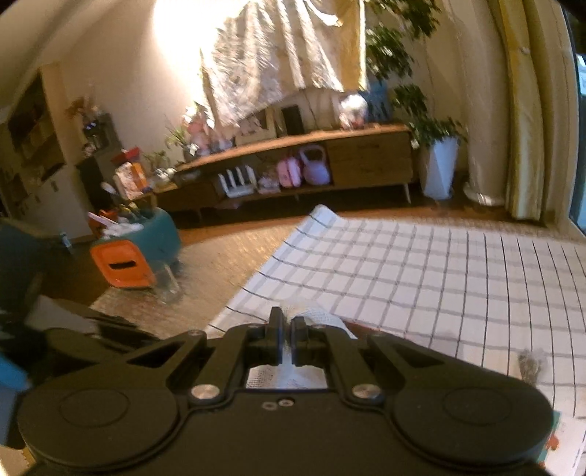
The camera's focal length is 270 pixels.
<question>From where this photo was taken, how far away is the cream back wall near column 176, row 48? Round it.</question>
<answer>61 inches.</answer>
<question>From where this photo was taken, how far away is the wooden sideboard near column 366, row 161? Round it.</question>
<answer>59 inches.</answer>
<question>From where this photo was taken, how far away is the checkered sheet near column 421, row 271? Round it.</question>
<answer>16 inches.</answer>
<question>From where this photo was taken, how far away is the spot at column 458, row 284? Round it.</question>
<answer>14 inches.</answer>
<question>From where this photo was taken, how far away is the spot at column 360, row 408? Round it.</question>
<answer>2 inches.</answer>
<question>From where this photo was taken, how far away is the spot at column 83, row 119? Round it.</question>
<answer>77 inches.</answer>
